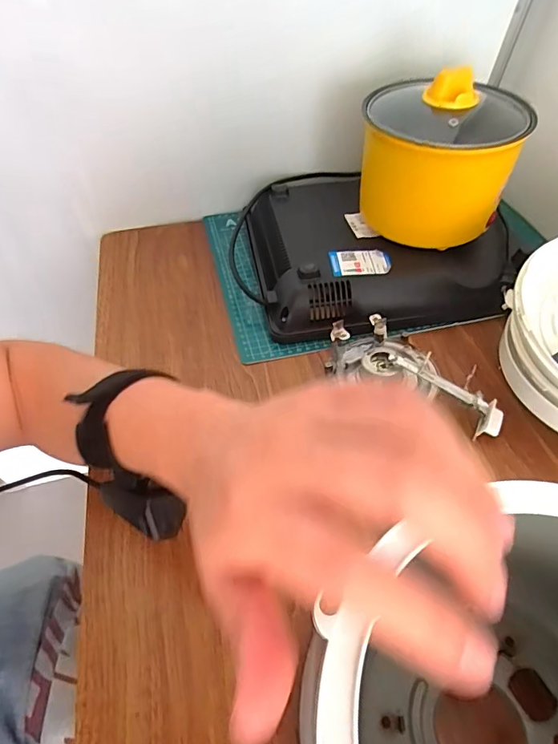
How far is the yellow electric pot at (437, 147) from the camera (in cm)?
49.3
